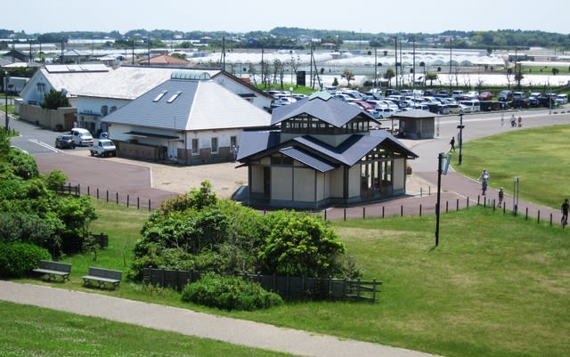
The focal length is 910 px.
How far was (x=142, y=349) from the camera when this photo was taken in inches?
795

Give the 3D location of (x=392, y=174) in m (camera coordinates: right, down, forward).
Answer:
(5.48, -0.18, 46.31)

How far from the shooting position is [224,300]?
25.2 metres

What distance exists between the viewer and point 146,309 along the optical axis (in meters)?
24.5

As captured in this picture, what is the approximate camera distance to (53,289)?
2622cm

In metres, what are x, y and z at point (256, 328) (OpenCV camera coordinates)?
(-0.74, 3.83, 23.09)

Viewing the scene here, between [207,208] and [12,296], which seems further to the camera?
[207,208]

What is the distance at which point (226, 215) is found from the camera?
30359 mm

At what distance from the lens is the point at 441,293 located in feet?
89.2

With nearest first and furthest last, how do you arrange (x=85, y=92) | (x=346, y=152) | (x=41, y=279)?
(x=41, y=279)
(x=346, y=152)
(x=85, y=92)

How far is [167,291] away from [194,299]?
53.2 inches

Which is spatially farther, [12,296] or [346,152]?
[346,152]

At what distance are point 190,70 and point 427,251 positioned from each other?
123 ft

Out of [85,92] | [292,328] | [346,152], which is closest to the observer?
[292,328]

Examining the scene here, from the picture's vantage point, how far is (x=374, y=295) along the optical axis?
26.1 m

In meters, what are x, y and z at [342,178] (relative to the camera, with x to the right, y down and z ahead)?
(2.76, 0.00, 43.62)

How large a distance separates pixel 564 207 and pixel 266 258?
16.1 meters

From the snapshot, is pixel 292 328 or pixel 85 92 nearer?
pixel 292 328

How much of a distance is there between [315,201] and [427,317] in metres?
18.1

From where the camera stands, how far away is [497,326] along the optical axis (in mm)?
24031

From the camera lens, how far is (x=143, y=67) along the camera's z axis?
77.2 meters

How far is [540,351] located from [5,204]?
19313 mm

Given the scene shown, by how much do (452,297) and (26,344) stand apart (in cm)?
1280
